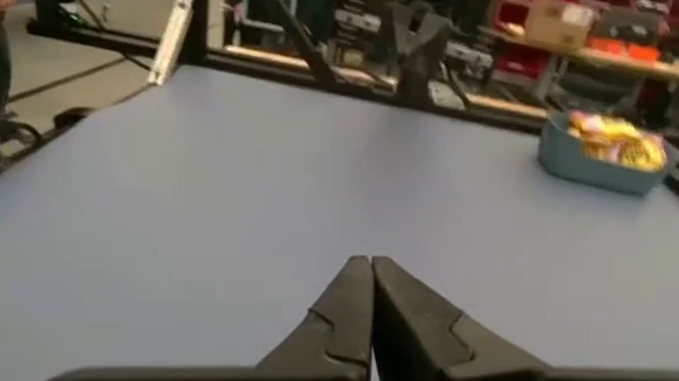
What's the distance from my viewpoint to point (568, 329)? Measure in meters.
0.321 meters

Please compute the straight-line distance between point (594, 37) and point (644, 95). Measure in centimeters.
97.5 centimeters

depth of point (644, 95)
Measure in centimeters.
345.4 centimeters

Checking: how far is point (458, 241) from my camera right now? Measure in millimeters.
396 millimeters

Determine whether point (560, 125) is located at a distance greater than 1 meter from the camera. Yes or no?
no

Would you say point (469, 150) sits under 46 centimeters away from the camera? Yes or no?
no

